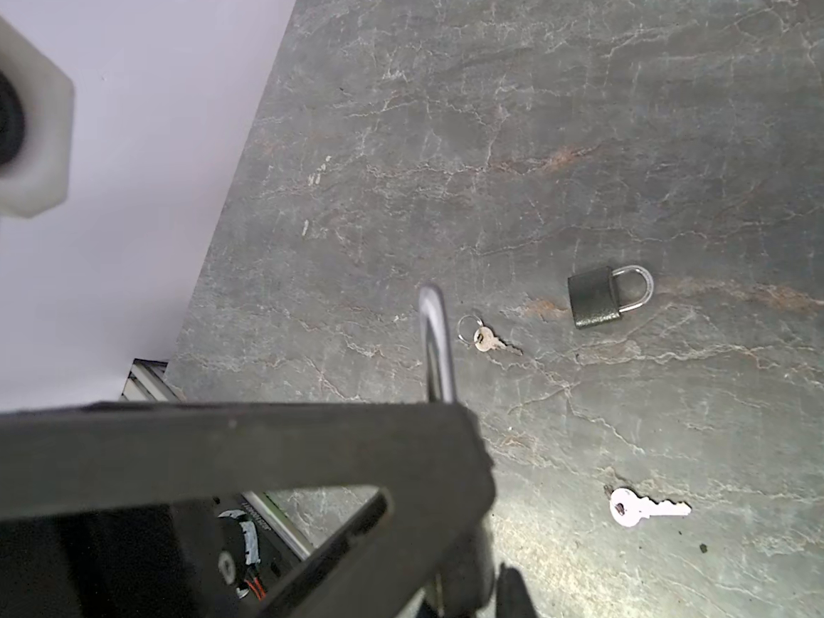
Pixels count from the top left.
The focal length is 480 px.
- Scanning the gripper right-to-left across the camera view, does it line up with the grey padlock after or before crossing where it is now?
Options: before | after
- before
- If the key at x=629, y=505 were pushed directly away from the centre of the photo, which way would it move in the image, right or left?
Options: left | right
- right
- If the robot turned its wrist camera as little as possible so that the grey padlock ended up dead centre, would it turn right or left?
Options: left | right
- right
